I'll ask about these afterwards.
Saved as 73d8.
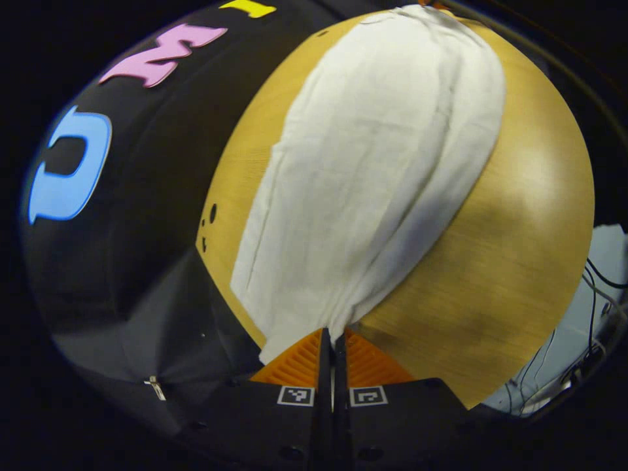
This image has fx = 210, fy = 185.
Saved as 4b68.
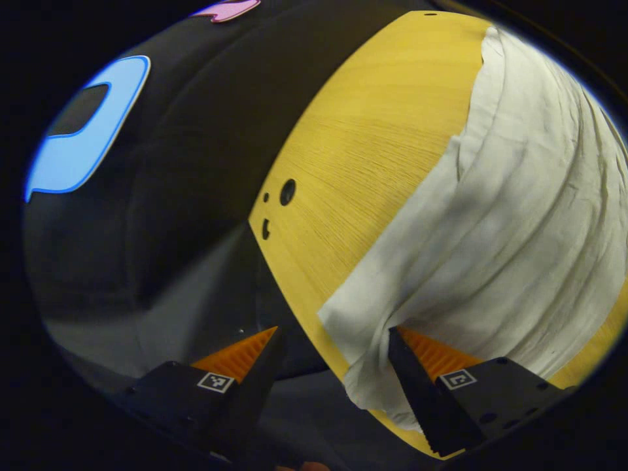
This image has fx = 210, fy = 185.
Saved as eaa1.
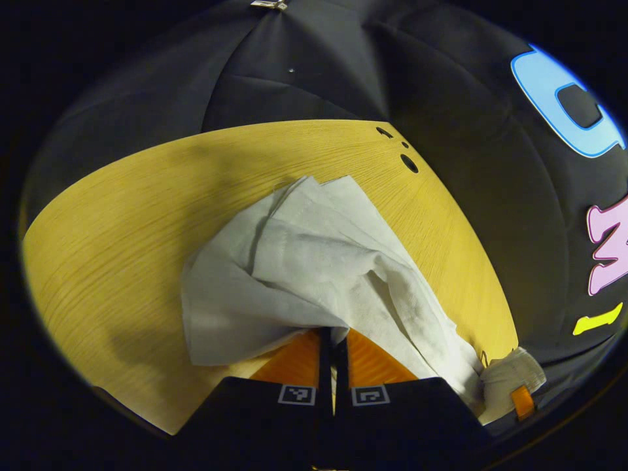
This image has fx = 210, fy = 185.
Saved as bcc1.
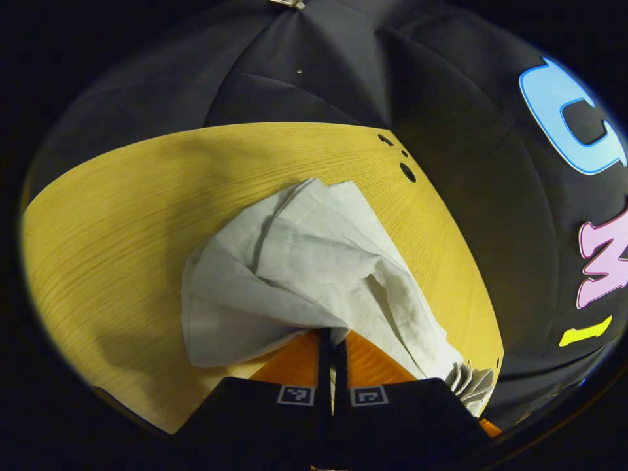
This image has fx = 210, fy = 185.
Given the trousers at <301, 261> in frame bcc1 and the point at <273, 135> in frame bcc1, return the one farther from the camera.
The point at <273, 135> in frame bcc1
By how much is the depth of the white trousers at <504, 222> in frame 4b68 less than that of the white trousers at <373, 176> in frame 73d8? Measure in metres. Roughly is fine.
0.06 meters
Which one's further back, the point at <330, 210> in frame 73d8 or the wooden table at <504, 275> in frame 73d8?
The point at <330, 210> in frame 73d8
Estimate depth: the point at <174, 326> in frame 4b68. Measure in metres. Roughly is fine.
0.41 meters
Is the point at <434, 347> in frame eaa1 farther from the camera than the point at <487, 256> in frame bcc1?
Nope
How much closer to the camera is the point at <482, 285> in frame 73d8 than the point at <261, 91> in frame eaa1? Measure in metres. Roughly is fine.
0.31 meters
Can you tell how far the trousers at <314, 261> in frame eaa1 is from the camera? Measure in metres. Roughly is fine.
0.15 meters
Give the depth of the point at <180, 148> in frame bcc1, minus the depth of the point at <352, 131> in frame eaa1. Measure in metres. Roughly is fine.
-0.20 meters
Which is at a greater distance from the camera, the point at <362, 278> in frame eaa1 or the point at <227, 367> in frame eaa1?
The point at <362, 278> in frame eaa1
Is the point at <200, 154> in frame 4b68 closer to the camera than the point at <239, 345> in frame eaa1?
Nope
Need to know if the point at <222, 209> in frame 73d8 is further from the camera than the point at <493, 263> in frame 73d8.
Yep
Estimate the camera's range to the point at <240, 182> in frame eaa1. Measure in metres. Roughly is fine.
0.16 meters
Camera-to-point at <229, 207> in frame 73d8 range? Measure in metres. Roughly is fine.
0.45 meters
